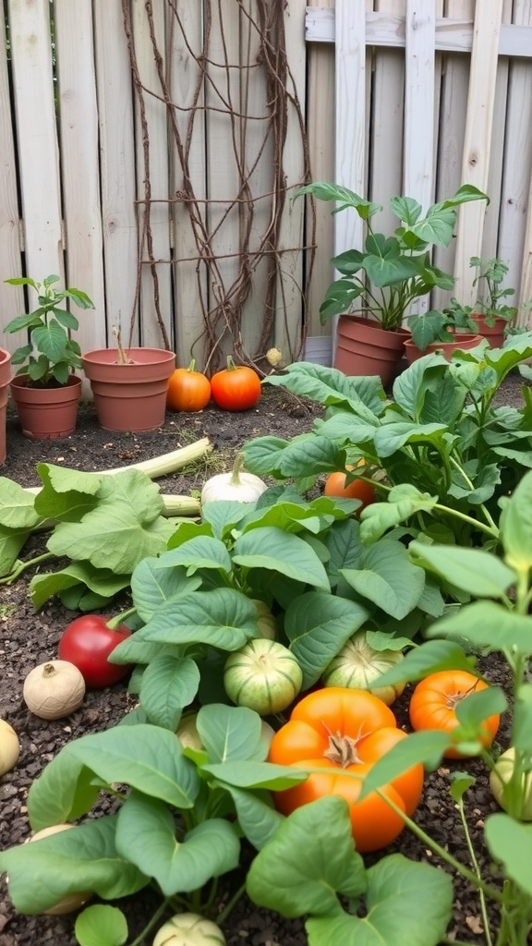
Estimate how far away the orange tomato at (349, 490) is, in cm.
198.8
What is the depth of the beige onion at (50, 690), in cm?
149.3
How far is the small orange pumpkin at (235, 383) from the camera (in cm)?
350.0
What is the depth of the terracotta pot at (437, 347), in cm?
352.7
